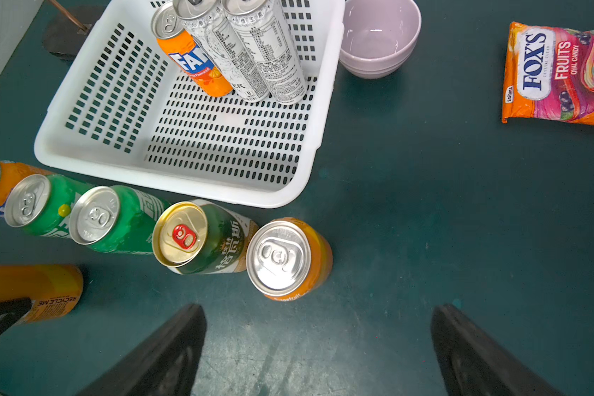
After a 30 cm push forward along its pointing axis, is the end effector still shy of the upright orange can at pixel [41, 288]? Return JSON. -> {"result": false}
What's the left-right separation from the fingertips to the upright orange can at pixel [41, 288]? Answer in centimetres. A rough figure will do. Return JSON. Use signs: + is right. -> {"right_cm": -34}
